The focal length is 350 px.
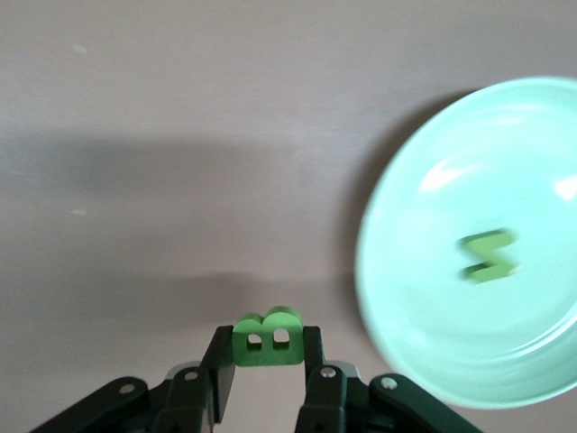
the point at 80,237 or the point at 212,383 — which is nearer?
the point at 212,383

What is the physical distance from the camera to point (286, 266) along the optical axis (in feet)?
0.698

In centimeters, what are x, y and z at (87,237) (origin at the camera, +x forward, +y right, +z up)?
(19.8, -11.6, -1.1)

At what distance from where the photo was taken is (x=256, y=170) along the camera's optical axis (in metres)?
0.202

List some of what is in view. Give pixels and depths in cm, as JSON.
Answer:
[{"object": "green zigzag letter", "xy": [490, 255], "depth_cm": 21.7}]

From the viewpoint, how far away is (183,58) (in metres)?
0.188

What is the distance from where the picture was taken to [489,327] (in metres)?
0.230

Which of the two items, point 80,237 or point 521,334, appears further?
point 521,334

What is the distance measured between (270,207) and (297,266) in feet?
0.132

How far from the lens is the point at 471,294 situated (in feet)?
0.738

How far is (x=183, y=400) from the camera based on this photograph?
10.1 centimetres

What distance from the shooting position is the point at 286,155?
202 mm

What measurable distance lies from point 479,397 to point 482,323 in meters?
0.046

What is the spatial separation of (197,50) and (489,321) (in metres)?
0.246

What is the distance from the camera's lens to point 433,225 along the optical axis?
0.699ft

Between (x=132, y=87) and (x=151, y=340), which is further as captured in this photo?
(x=151, y=340)

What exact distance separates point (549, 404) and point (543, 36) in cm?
24.9

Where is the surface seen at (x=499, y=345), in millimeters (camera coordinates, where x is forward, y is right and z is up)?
(231, 140, -85)
